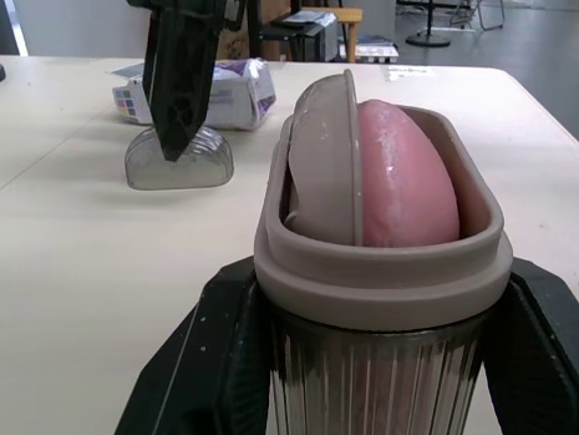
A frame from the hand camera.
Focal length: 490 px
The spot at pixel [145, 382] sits 2.5 inches from the camera.
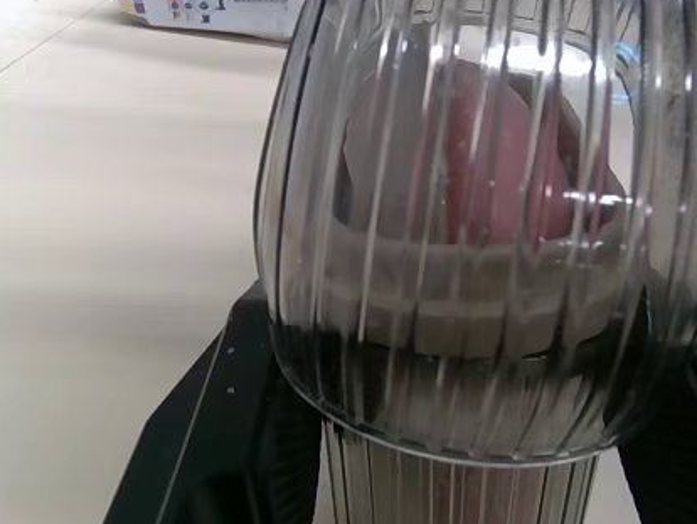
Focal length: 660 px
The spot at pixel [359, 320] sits 2.5 inches from the camera.
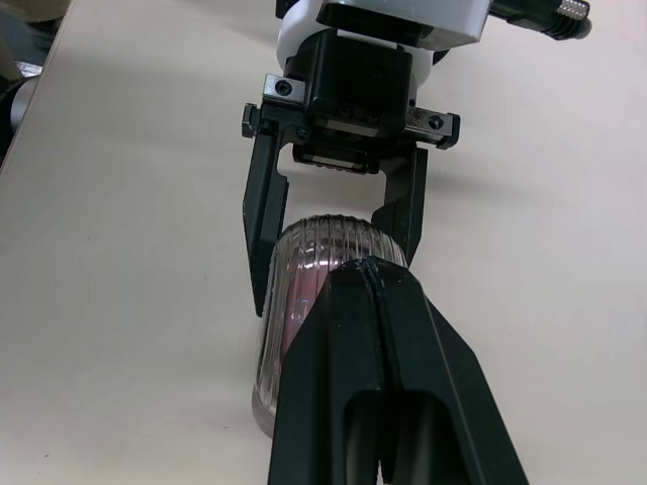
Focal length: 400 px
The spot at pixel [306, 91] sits 5.6 inches from the camera.
